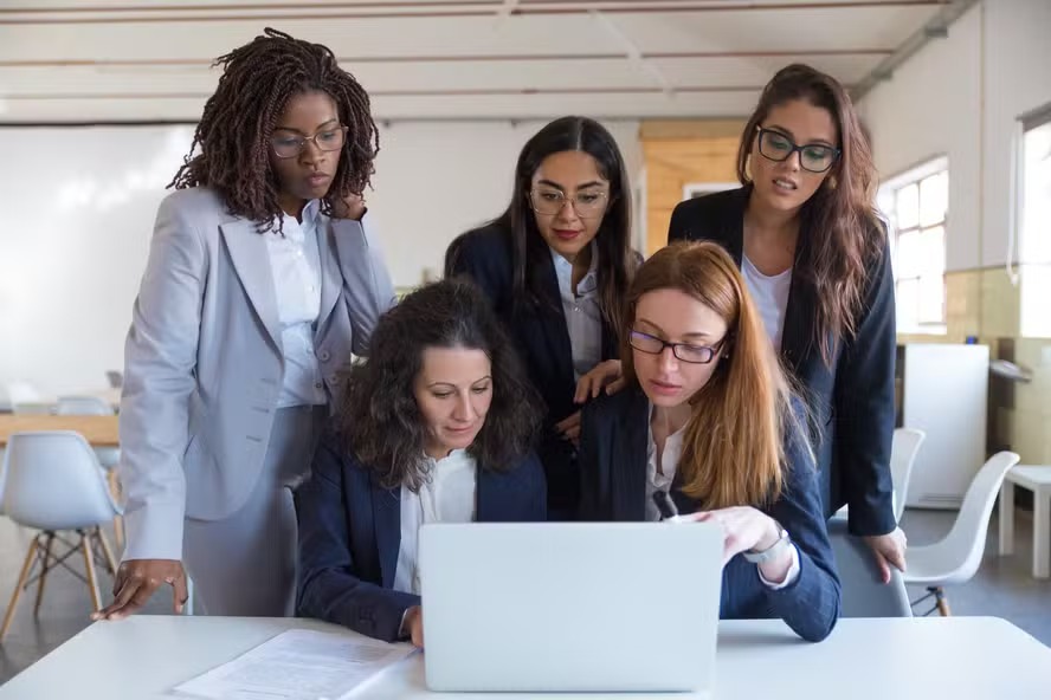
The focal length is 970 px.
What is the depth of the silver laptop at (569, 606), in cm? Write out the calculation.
Endpoints: (420, 602), (720, 602)
True size ≈ 33.8 cm
Size in pixels = 720 - 420 = 300 px
Distance from the camera = focal length * true size / size in pixels = 970 * 33.8 / 300 = 109.3 cm
